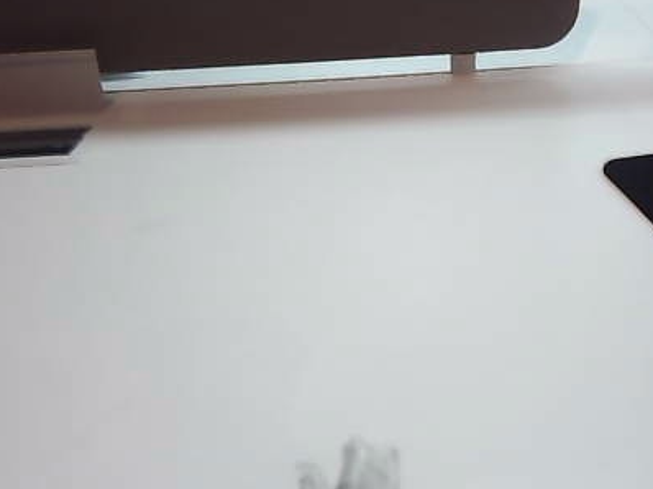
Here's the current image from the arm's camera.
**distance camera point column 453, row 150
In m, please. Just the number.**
0.544

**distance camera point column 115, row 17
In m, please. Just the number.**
0.669

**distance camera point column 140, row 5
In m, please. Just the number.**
0.661

